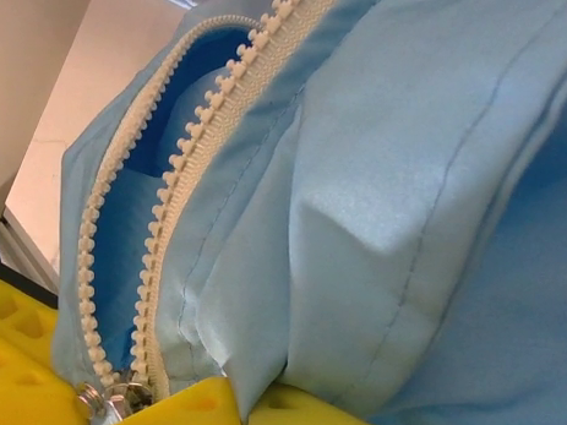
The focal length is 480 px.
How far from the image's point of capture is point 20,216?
0.50 meters

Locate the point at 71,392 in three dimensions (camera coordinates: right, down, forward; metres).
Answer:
(-0.054, 0.046, 0.116)

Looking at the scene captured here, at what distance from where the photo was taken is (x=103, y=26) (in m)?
0.47

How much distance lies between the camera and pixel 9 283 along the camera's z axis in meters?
0.15

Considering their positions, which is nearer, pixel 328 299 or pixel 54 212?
pixel 328 299

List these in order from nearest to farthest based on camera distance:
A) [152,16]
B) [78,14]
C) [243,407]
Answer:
[243,407]
[152,16]
[78,14]

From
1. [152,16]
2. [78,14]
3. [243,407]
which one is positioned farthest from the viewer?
[78,14]

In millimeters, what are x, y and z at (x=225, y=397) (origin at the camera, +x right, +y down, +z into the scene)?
(-10, 31, 79)

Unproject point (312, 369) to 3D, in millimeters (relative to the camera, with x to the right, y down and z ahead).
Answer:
(5, 25, 76)

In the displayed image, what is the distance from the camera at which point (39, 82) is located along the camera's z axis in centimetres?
55.8

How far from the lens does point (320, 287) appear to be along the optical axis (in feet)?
0.25

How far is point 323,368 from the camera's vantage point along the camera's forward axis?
7.6 centimetres

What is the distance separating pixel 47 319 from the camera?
14.0cm

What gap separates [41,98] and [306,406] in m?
0.59

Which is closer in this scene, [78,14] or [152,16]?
[152,16]

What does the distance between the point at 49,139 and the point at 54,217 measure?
95 millimetres

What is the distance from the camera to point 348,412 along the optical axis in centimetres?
7.9

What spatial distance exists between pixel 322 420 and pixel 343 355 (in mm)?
10

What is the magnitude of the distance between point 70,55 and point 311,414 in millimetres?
530

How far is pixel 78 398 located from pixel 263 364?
0.07m

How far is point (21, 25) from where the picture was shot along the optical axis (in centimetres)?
52.3
